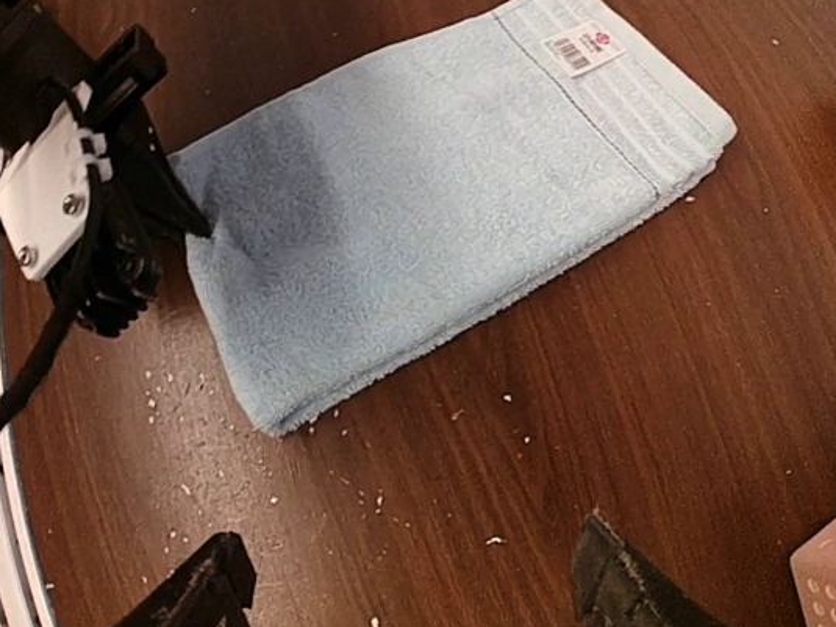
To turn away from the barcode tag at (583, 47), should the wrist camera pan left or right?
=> left
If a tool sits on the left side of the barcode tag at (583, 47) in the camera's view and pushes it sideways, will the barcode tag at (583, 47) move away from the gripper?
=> yes
